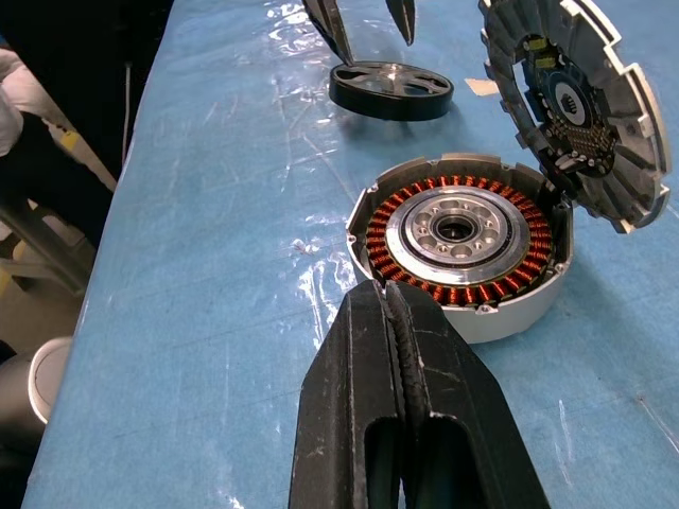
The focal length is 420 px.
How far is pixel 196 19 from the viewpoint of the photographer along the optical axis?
20.19 inches

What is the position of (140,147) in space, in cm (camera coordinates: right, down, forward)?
(-15.4, -8.6, 32.5)

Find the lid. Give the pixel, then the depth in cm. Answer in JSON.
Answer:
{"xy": [595, 118], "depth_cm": 12.7}

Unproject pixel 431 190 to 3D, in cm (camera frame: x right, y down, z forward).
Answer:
(4.4, -3.1, 19.5)

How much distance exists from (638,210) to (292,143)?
0.699 ft

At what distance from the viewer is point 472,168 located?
0.660 ft

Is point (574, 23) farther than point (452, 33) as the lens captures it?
No

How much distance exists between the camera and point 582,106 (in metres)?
0.13

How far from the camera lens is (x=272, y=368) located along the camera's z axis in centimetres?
17.8

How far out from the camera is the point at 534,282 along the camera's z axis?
0.16m

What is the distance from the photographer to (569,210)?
164 mm

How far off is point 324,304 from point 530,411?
0.309 feet

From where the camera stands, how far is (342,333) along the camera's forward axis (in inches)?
3.04

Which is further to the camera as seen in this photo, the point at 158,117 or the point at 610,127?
the point at 158,117

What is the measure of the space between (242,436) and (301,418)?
111 mm

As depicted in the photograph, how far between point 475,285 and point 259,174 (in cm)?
16.6

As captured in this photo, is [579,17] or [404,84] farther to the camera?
[404,84]

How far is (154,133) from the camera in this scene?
338mm
